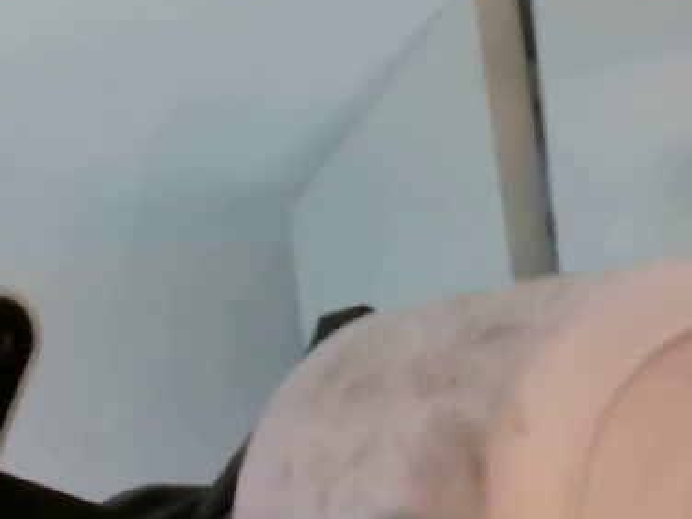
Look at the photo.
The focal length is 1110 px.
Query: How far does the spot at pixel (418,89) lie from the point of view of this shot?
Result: 33.3 in
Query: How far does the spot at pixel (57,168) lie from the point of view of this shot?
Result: 42.8 in
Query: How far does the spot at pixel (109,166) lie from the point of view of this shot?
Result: 43.0 in
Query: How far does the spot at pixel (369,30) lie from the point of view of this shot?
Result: 32.5 in
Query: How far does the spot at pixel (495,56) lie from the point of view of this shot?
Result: 28.2 in
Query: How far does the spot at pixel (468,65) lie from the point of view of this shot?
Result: 30.1 in
